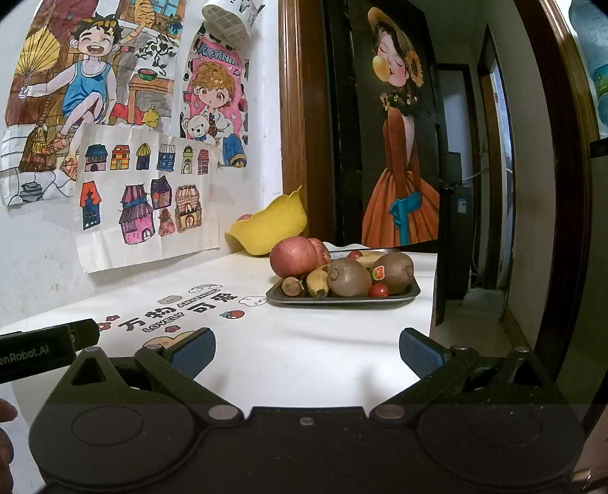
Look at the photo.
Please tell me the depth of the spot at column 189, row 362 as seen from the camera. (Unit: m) It's about 0.100 m away.
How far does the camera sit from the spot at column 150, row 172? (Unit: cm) Roughly 47.9 cm from the viewpoint.
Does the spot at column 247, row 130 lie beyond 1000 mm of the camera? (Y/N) N
